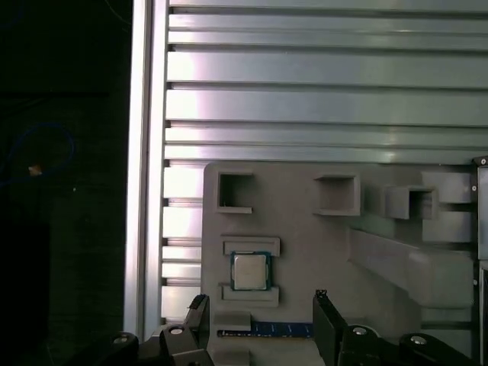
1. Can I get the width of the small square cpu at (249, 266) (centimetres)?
about 3.7 centimetres
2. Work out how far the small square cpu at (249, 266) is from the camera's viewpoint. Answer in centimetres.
about 28.2 centimetres
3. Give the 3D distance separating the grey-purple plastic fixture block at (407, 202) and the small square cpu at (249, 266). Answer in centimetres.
about 15.0 centimetres
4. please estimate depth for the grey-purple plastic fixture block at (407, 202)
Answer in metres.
about 0.256 metres
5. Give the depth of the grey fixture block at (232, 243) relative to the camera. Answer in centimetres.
about 28.7 centimetres
